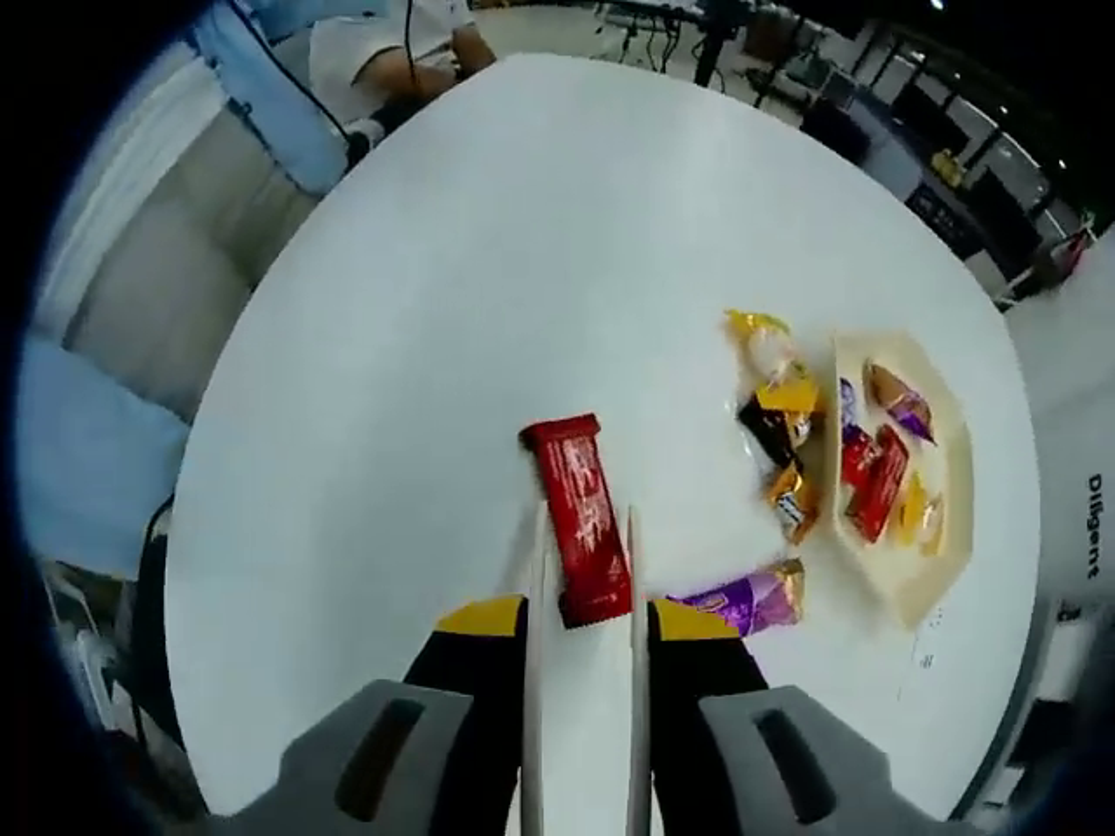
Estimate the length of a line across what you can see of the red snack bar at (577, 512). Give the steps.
Actual size: about 9.1 cm
Edge pixels: (556, 420), (603, 619)
Size in the image = sqrt((603 - 556)^2 + (619 - 420)^2) = 204 px
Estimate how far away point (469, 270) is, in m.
0.197
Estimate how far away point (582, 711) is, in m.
0.141
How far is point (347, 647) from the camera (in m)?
0.135
